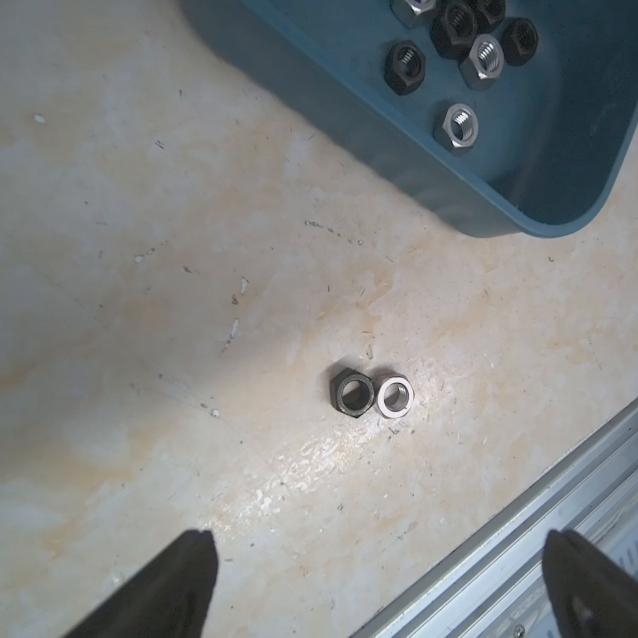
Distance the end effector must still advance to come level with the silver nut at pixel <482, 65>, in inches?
8.2 in.
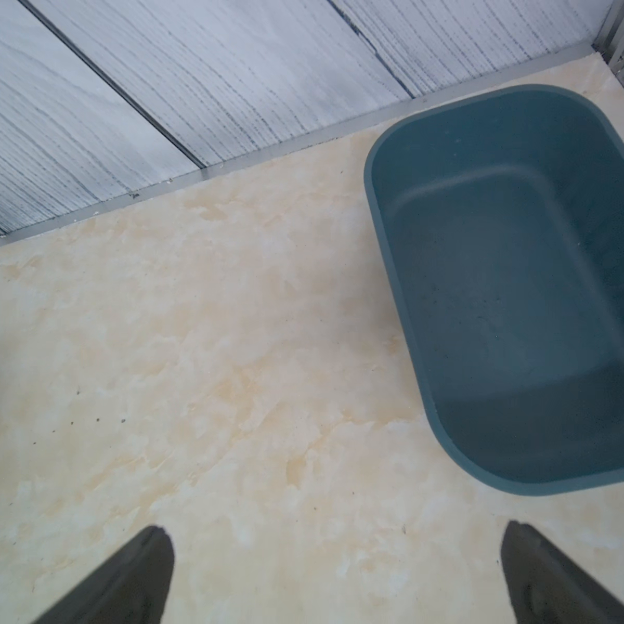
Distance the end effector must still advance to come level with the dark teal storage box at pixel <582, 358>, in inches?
5.9 in.
